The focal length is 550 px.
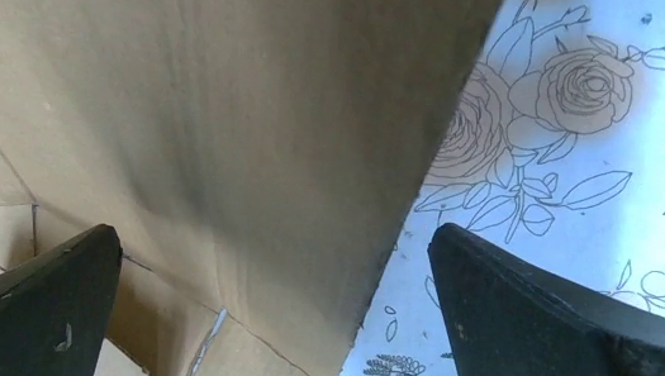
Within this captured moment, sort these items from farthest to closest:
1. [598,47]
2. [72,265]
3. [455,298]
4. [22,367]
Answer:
[598,47], [455,298], [72,265], [22,367]

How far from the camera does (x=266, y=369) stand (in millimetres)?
194

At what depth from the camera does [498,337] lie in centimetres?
11.0

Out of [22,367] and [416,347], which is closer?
[22,367]

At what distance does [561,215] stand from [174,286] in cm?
13.0

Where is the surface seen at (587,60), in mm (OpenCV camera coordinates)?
(77, -39, 173)

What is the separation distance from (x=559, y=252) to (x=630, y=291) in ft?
0.073

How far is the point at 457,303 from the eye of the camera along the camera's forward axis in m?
0.134

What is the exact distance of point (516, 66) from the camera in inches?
6.99

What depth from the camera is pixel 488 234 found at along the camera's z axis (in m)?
0.182

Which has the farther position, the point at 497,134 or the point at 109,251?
the point at 497,134

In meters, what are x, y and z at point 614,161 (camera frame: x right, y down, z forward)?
(0.084, -0.008, 0.173)

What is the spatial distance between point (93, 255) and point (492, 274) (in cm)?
8.9

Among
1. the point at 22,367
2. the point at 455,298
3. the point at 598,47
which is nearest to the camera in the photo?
the point at 22,367

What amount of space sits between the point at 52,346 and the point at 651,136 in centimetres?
17.0

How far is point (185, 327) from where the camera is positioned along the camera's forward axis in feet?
0.624

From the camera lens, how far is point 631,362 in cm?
7.1

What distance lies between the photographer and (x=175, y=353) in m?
0.189

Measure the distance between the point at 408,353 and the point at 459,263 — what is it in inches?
2.72

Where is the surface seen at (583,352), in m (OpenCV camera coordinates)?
(0.035, 0.023, 0.081)

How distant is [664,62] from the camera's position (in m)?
0.169

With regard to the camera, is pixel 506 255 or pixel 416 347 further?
pixel 416 347

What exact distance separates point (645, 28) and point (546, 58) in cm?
2.8
